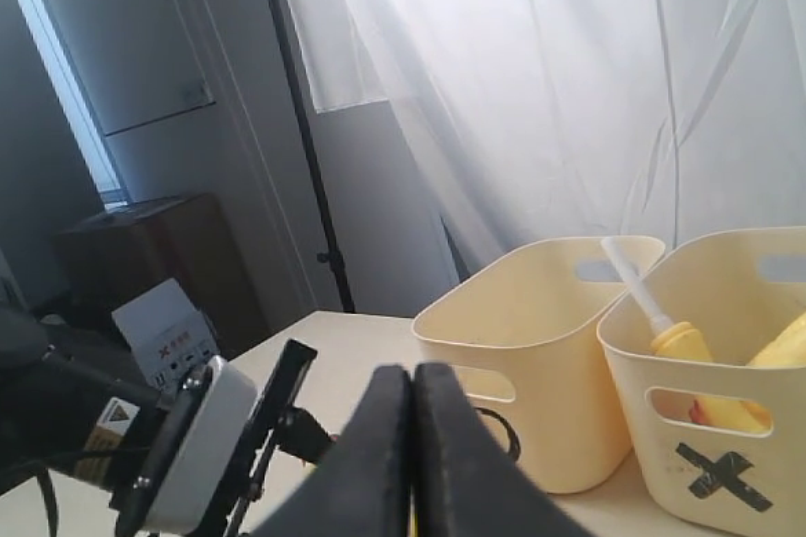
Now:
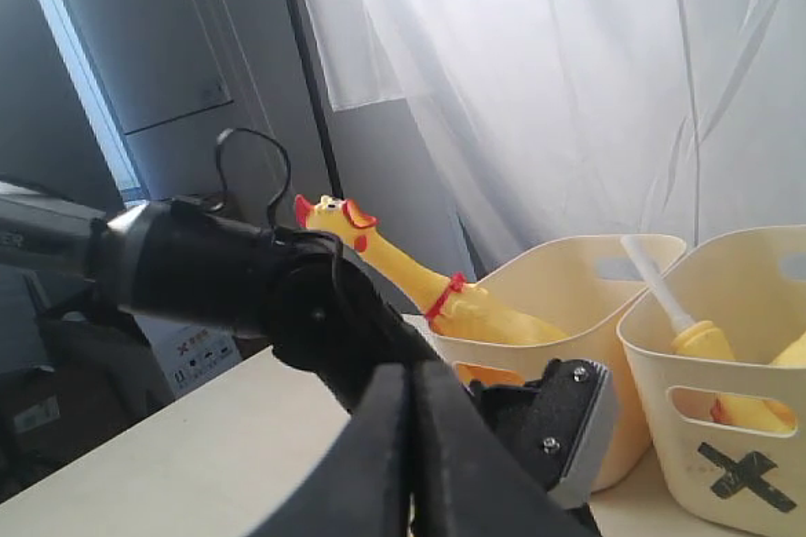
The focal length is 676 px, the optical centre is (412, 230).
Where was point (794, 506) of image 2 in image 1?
[770, 505]
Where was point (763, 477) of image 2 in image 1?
[740, 476]
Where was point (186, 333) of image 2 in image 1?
[168, 336]
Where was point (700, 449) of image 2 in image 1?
[678, 449]
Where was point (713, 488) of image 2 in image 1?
[690, 488]
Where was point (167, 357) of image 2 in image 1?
[148, 360]
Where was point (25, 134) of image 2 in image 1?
[3, 135]
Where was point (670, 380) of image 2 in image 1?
[649, 381]
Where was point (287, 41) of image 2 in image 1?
[270, 44]
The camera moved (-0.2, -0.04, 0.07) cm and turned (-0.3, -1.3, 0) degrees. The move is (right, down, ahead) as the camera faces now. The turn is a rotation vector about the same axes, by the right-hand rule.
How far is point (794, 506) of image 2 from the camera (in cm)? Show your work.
Same point in image 1: (770, 505)
Lens distortion: small
Without the rotation = (770, 505) rotated by (0.3, 1.3, 0) degrees = (789, 504)
Disparity in x = 789 − 794 = -5 px, too small to triangulate
Depth by eye ≈ 43.1 cm
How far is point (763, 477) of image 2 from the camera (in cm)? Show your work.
Same point in image 1: (740, 476)
Lens distortion: small
Without the rotation = (740, 476) rotated by (0.3, 1.3, 0) degrees = (759, 475)
Disparity in x = 759 − 763 = -4 px, too small to triangulate
Depth by eye ≈ 43.6 cm
